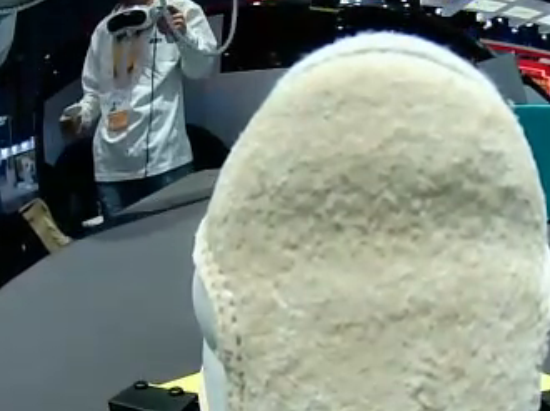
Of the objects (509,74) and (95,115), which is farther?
(95,115)

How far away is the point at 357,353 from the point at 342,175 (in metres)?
0.026

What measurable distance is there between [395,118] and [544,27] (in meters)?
7.425

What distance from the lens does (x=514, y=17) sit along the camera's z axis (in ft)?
15.429

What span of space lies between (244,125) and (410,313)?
2.618m

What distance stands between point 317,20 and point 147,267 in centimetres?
255.6

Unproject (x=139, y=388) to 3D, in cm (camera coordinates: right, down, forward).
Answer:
(-4.1, 4.8, 8.5)

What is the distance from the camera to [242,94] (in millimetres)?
2523

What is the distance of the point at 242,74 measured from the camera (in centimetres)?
249.0

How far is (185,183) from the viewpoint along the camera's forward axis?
78.9cm

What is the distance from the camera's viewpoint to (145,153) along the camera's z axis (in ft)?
3.912

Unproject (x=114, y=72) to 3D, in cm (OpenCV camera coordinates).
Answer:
(-59.3, -46.8, 110.3)

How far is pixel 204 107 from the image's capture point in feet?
8.459

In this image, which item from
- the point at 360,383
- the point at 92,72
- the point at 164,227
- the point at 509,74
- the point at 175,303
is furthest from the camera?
the point at 92,72

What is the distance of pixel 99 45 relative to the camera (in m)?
1.065

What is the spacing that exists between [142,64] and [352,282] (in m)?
1.293

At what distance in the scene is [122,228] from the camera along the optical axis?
18.30 inches

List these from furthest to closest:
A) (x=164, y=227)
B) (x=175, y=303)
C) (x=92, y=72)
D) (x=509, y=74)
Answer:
(x=92, y=72), (x=509, y=74), (x=164, y=227), (x=175, y=303)

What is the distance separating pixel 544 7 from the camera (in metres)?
4.391

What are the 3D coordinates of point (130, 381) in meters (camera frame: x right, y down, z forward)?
(-0.082, 0.088, 0.161)

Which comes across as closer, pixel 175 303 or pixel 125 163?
pixel 175 303

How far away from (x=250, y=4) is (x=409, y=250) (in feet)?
9.348

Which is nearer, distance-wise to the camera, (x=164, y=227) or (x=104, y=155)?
(x=164, y=227)
